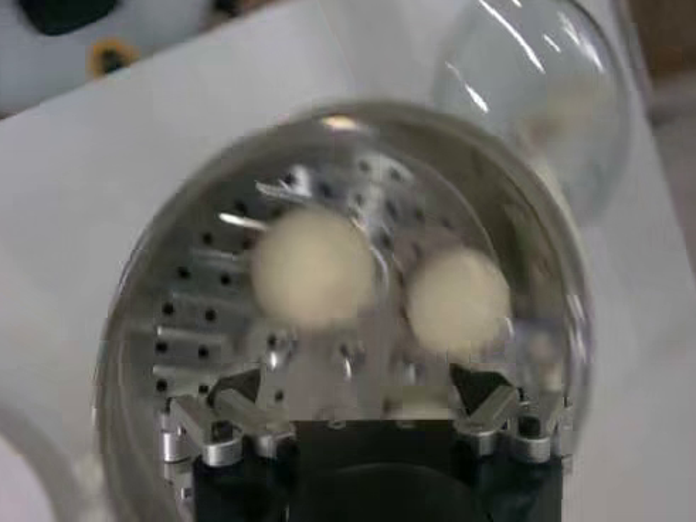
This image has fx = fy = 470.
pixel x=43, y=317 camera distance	37.2 cm
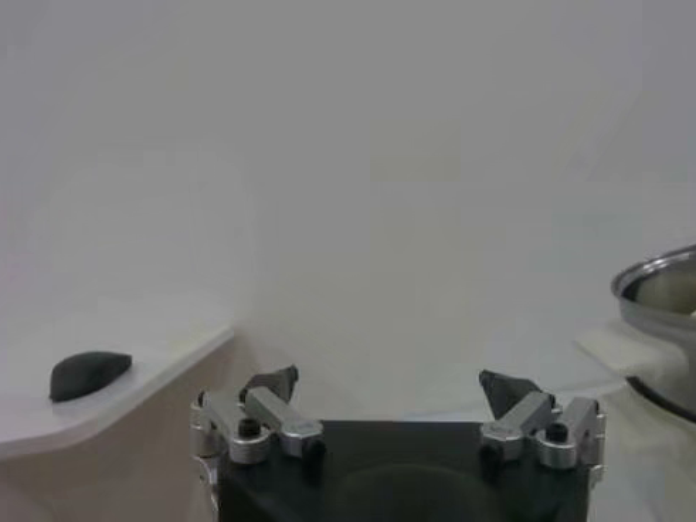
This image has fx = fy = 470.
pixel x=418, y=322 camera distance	70.5 cm
